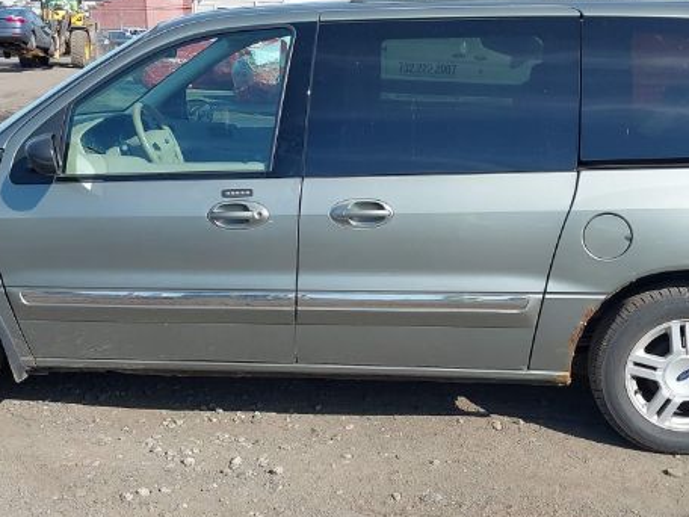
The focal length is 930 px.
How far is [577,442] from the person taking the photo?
13.6 ft

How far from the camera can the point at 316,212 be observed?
3902 millimetres

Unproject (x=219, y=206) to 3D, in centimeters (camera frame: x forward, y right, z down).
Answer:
(396, -53, -22)

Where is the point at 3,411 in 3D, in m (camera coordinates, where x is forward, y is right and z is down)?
(4.47, -1.65, 0.74)

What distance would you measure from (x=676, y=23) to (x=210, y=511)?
2778 mm

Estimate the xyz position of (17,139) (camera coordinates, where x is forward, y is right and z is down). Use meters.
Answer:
(4.18, -1.48, -0.54)

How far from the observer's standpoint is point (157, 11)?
192 ft

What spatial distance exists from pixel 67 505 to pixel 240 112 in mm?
1824

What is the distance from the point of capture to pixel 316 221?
3.91m

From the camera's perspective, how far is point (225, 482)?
3.79 m

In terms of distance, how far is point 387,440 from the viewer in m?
4.17

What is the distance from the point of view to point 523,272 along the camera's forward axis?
12.8 feet

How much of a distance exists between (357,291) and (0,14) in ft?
97.8

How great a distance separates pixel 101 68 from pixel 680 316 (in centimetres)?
274

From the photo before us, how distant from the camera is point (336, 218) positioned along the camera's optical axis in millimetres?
3893

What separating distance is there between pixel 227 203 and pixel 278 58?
687 mm

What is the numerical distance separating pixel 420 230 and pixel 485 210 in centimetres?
28

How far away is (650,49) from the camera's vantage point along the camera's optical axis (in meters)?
3.94
